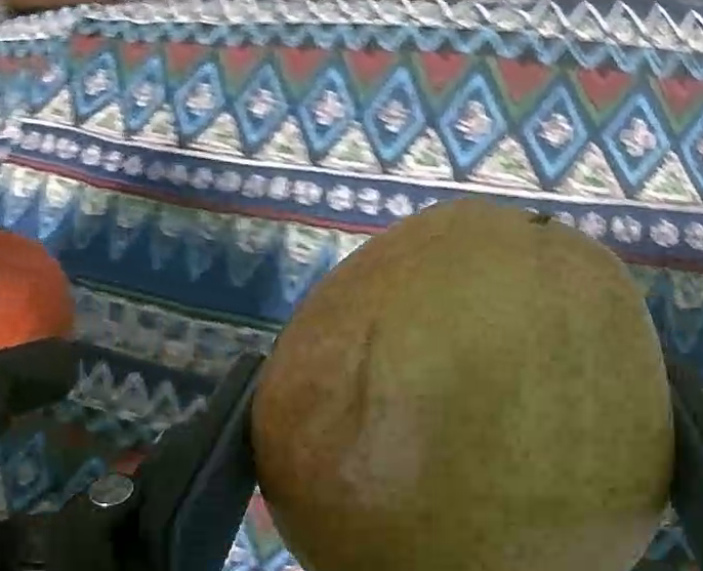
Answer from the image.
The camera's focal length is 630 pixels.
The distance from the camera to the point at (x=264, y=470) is 9.8 cm.
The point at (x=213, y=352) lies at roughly 28.2 cm from the camera.
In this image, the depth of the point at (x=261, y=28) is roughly 30.2 cm.
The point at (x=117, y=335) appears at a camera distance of 29.2 cm.
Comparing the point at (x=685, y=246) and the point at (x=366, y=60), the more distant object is the point at (x=366, y=60).
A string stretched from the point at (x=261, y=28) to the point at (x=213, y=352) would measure 16.1 cm.
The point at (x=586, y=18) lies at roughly 25.0 cm from the camera.
